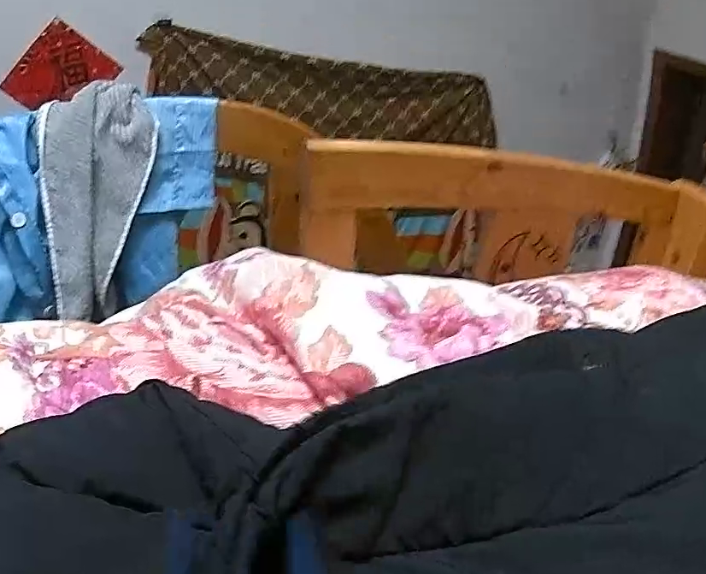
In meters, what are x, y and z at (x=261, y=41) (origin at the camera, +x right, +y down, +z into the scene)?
(-0.282, -0.904, 1.730)

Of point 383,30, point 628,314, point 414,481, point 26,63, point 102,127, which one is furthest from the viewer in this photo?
point 383,30

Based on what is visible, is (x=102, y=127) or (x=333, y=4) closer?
(x=102, y=127)

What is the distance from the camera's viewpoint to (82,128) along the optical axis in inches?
24.59

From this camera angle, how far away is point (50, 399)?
9.68 inches

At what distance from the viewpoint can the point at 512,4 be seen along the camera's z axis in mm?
2110

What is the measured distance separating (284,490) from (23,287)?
26.71 inches

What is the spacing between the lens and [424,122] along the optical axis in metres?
2.18

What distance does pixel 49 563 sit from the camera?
132 millimetres

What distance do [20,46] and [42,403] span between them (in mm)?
1639

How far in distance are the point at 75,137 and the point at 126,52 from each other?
3.733 ft

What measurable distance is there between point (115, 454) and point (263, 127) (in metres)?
0.66

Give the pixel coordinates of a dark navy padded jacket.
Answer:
[574,494]

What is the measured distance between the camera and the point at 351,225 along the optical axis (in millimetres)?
417

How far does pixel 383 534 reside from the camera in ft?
0.51

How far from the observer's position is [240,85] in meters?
1.78

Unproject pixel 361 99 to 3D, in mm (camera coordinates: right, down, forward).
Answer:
(63, -758, 2017)

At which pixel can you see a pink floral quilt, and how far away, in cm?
(232, 322), 33.8 cm

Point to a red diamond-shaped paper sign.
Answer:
(61, 63)

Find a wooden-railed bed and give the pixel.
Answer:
[489,173]

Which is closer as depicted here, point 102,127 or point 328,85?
point 102,127
